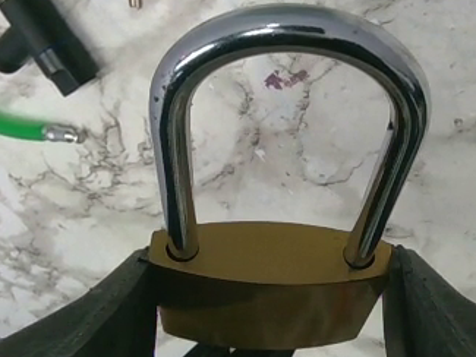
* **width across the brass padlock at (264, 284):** 5.2 centimetres
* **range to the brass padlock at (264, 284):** 13.3 centimetres
